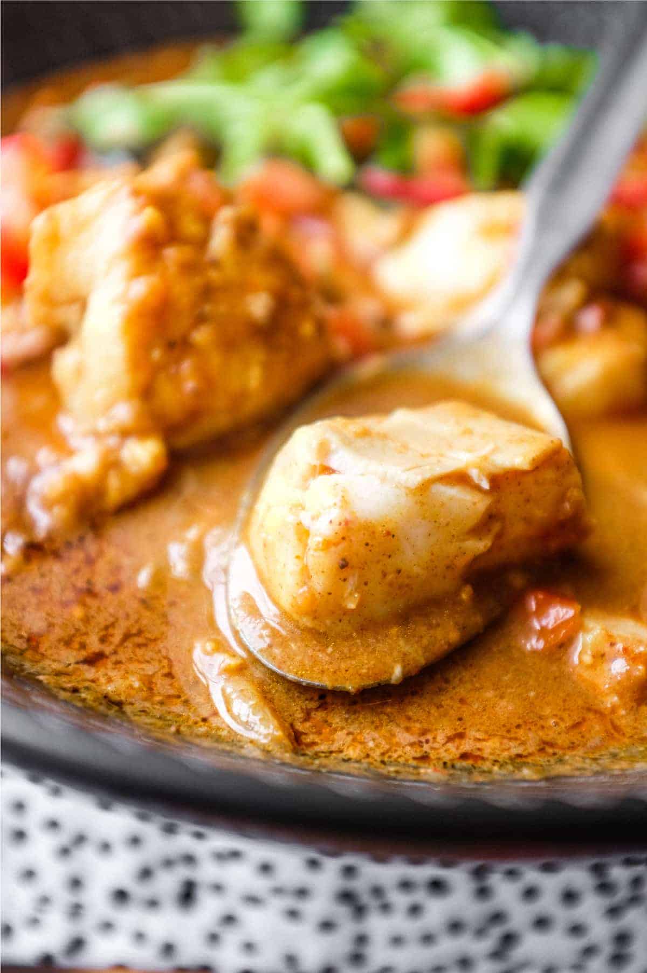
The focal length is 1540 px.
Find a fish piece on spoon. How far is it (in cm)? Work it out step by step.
Pixel: (397, 539)
Edges: (236, 627), (563, 449)
Size in pixels = sqrt((563 - 236)**2 + (627 - 449)**2) = 372 px
True size ~ 4.4 cm
Distance = focal length * true size / size in pixels = 1540 * 4.4 / 372 = 18.2 cm
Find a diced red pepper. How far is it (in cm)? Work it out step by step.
Pixel: (456, 95)
Edges: (395, 102), (512, 88)
Size in pixels = sqrt((512 - 395)**2 + (102 - 88)**2) = 118 px
True size ~ 2.1 cm
Distance = focal length * true size / size in pixels = 1540 * 2.1 / 118 = 27.4 cm
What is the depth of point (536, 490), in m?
0.183
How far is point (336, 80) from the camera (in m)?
0.273
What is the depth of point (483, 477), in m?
0.180
